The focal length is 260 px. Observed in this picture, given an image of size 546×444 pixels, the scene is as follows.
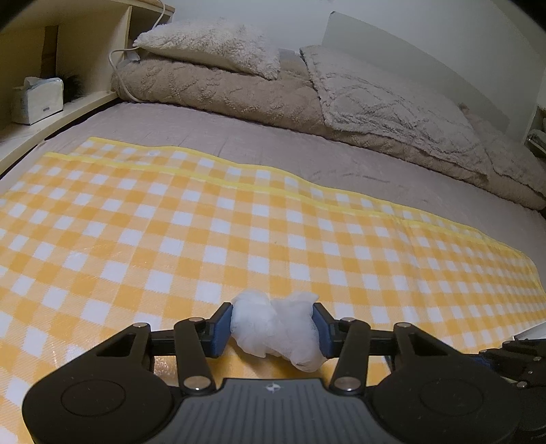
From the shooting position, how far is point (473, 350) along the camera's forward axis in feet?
0.655

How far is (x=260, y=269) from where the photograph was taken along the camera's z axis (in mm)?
223

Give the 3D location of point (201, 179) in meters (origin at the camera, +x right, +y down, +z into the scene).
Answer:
(-0.086, -0.084, 0.292)

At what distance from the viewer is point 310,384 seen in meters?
0.062

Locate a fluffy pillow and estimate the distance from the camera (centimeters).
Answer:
(212, 44), 44.7 centimeters

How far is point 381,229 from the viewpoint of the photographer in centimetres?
31.5

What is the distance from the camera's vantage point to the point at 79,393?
0.146ft

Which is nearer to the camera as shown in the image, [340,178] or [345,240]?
[345,240]

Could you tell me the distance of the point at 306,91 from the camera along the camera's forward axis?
1.816 ft

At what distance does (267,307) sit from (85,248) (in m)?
0.164

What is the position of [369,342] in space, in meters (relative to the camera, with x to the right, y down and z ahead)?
(0.035, 0.034, 0.084)

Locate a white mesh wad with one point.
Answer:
(276, 328)

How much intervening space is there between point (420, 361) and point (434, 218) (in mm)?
407

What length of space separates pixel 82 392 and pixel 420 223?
0.431m

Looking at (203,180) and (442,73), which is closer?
(203,180)

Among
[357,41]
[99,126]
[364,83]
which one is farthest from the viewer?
[357,41]

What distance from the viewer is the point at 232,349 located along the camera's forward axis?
0.162 metres

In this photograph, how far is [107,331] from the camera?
13.9 cm

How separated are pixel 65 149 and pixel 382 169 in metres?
0.603
